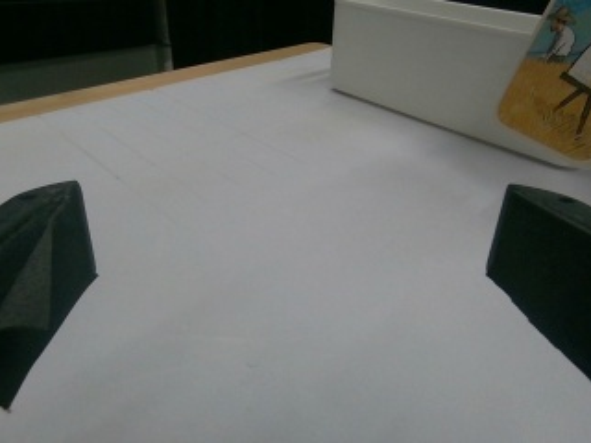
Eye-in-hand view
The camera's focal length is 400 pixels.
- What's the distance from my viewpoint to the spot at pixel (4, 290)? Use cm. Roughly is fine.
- 6 centimeters
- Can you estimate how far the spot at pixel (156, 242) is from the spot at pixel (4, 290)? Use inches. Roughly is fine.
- 7 inches
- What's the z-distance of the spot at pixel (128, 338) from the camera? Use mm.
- 176 millimeters
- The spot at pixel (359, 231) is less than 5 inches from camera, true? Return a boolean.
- false
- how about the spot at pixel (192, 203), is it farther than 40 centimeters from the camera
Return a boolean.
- false
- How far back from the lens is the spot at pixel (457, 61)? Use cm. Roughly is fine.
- 36 centimeters
